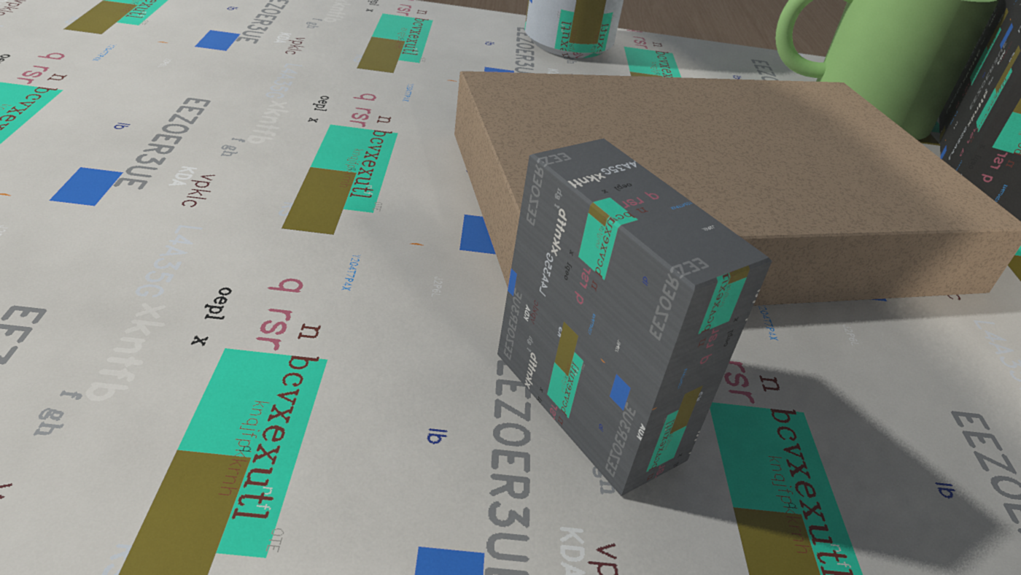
The estimated distance from the spot at pixel (256, 332) to the box at (754, 176) is 8 in.
As for the spot at pixel (894, 21) and the box at (754, 176), the farther away is the spot at pixel (894, 21).
Along the camera's viewing axis, the spot at pixel (964, 214) is 13 in out.
The camera depth at the spot at pixel (669, 414) is 8 in.
